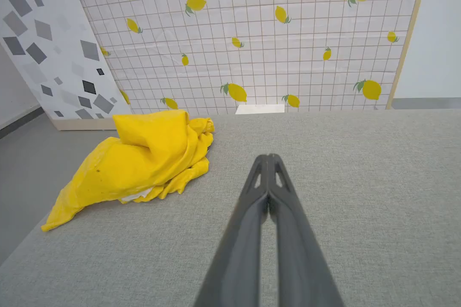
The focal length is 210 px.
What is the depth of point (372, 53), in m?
0.806
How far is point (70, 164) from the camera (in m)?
0.964
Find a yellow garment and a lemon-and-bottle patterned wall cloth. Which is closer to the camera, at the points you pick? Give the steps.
Yellow garment: at (154, 159), depth ≈ 26.2 cm
Lemon-and-bottle patterned wall cloth: at (203, 56), depth ≈ 86.7 cm
Comparison: 26.2 < 86.7
Closer: yellow garment
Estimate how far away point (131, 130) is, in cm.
27.7
